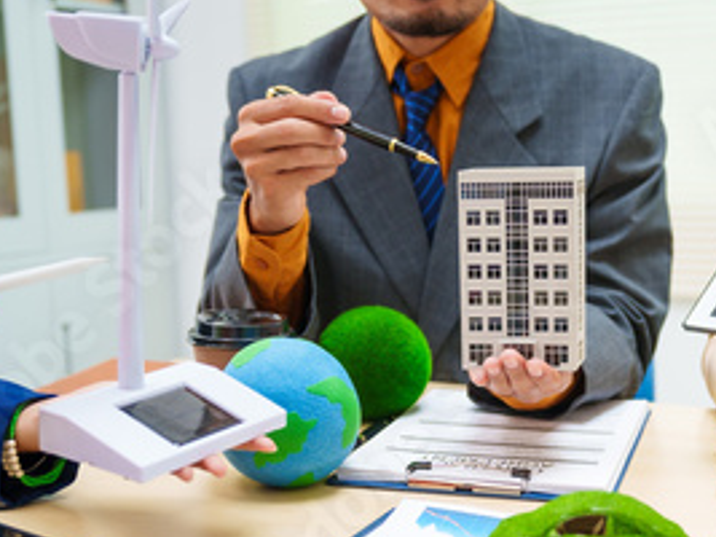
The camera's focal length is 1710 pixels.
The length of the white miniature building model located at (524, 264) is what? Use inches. 5.1 inches or so.
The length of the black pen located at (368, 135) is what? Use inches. 5.3 inches or so.
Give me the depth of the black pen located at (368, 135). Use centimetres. 122.2 centimetres or so.
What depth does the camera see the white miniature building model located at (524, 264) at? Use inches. The camera is 46.4 inches from the white miniature building model located at (524, 264).
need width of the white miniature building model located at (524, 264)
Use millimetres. It measures about 85 millimetres.
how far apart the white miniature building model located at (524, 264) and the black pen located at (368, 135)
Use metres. Straight line: 0.153 metres.
